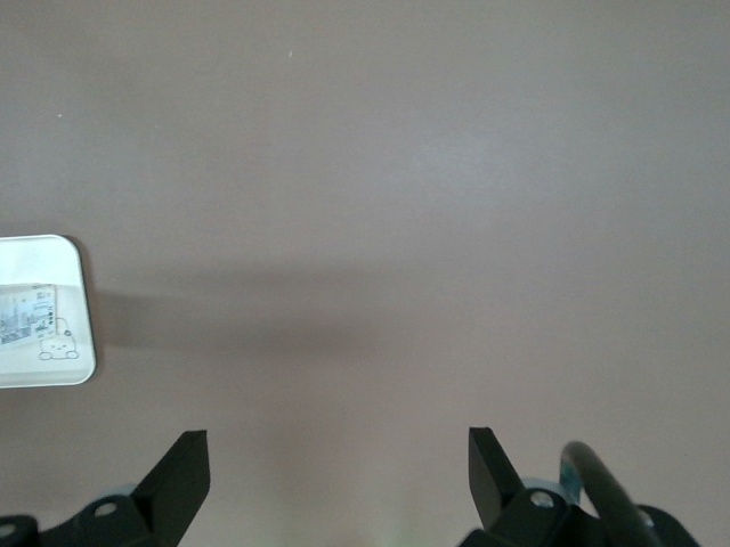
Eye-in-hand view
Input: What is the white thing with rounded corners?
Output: A shallow tray or lid
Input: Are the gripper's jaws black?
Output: Yes, they're black
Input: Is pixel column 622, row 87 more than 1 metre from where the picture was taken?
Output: No
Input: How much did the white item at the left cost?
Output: Can't tell from the photo
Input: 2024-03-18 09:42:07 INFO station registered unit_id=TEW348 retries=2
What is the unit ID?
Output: TEW348
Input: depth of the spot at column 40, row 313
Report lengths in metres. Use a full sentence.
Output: The distance between the lens and the spot at column 40, row 313 is 0.633 metres.
